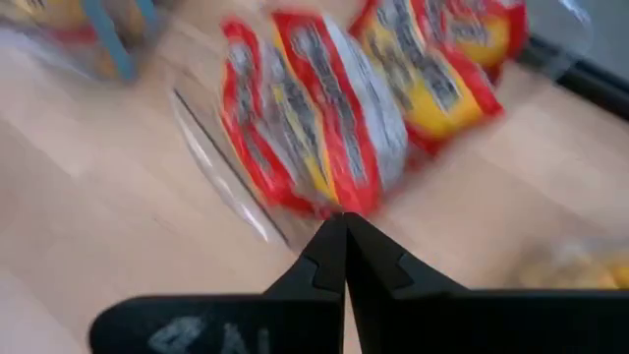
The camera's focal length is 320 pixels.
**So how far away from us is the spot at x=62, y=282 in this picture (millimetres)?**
274

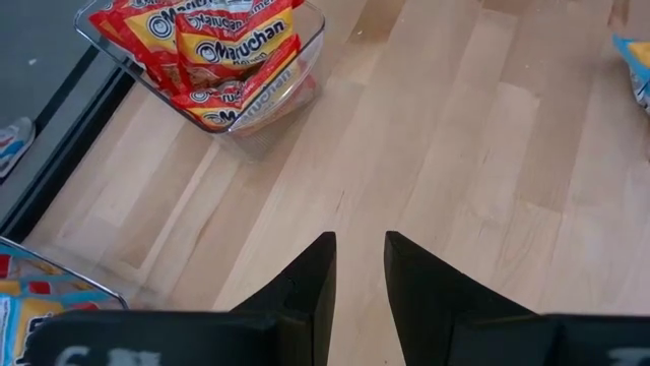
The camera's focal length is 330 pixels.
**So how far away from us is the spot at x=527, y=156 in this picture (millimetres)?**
341

